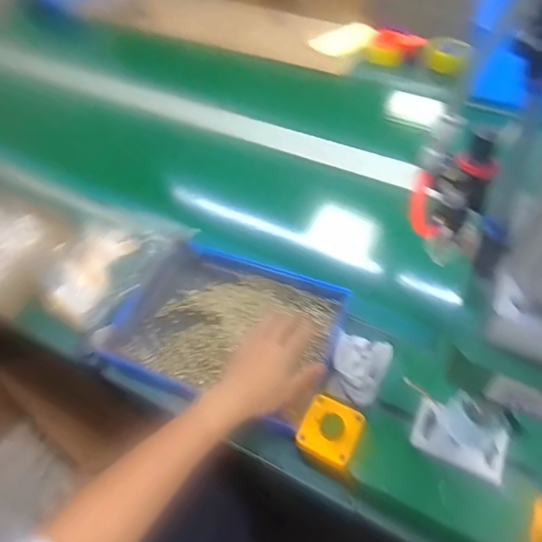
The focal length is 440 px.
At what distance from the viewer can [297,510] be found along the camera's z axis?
771 mm

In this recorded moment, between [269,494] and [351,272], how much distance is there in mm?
437

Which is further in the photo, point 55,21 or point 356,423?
point 55,21

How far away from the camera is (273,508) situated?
30.62 inches

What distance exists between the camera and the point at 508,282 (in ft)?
0.844

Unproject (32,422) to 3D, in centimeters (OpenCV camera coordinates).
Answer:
(-67.9, 43.2, 129.3)

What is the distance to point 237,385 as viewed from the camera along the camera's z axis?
1.769 feet

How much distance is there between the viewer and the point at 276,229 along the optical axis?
155.2cm

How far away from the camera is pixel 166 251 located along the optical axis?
0.776 meters

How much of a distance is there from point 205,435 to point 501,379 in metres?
0.350

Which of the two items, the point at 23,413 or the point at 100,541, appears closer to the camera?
the point at 100,541

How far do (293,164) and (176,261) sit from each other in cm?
72.6

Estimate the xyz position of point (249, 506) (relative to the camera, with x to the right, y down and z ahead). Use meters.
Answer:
(-0.037, 0.413, 0.782)

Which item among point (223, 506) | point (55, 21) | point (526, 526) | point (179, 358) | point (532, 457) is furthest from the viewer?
point (55, 21)

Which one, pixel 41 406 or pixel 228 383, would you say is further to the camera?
pixel 41 406

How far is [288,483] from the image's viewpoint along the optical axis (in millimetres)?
786

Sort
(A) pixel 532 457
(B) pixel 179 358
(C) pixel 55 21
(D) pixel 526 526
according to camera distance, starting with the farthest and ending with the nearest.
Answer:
(C) pixel 55 21, (B) pixel 179 358, (A) pixel 532 457, (D) pixel 526 526

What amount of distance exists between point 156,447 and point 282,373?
16.6cm

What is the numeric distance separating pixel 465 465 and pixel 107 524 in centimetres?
39.7

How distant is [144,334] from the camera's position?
2.281 feet

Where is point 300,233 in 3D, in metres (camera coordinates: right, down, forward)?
(0.112, -0.137, 1.623)

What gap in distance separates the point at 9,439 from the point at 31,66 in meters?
1.081

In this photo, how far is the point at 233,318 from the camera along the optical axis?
703 millimetres
